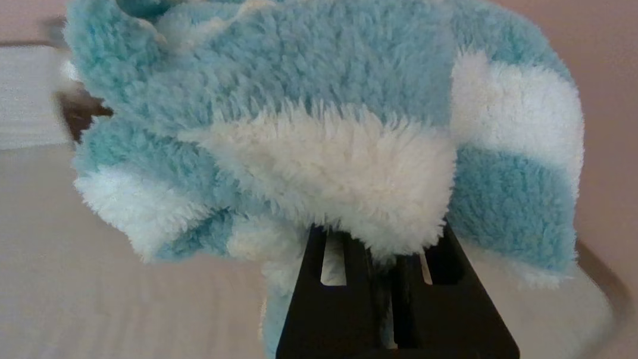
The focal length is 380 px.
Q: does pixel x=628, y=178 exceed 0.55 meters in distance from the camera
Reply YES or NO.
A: NO
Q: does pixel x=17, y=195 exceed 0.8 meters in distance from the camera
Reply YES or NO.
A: NO
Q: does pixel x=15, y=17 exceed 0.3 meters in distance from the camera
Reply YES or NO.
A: YES
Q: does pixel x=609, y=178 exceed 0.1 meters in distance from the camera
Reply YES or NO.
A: YES
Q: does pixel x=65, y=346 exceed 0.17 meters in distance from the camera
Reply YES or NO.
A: YES
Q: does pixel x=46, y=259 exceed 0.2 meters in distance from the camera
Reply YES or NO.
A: YES
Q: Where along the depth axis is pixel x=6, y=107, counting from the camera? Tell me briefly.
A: Along the camera's viewing axis, pixel x=6, y=107 is 0.553 meters out.
